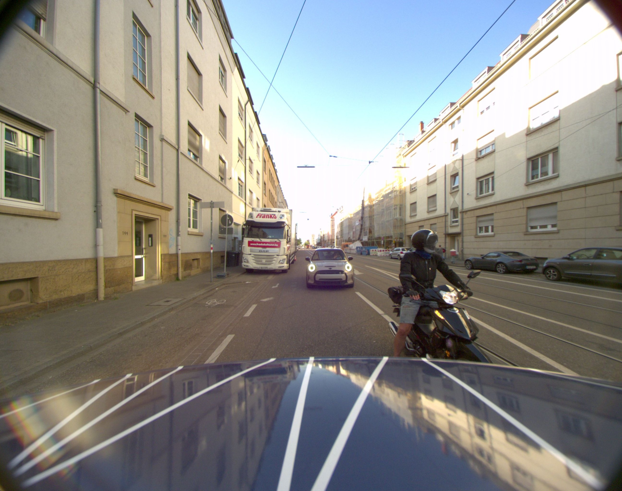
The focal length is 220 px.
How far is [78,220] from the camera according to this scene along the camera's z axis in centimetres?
515

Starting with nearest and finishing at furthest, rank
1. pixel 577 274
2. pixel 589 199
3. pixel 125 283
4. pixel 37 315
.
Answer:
1. pixel 37 315
2. pixel 125 283
3. pixel 577 274
4. pixel 589 199

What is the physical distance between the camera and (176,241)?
8.96m

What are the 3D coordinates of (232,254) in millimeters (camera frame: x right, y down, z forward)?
(-5403, 432, 14774)

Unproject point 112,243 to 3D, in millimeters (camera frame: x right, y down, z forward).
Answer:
(-5535, -113, 6047)

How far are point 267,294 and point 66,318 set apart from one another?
184 inches

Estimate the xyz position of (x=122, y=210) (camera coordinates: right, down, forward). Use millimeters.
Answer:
(-5528, -1087, 6363)

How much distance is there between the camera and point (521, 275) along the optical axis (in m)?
12.0

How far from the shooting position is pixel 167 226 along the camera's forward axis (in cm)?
847

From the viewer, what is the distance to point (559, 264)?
9306 millimetres

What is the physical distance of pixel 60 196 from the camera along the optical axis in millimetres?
4757

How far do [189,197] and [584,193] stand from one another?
2002 cm

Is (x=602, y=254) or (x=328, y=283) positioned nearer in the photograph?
(x=328, y=283)

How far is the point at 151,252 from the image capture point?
25.6ft

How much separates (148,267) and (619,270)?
16.5 metres

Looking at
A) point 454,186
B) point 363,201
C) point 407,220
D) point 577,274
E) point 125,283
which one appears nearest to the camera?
point 125,283

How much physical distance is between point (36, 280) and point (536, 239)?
21.8 m

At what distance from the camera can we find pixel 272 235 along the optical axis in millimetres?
11577

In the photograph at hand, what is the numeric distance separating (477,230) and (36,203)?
24.2m

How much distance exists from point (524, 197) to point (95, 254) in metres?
21.6

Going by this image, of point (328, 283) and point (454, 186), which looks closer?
point (328, 283)

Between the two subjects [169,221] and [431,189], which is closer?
[169,221]

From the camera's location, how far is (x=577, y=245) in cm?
1170
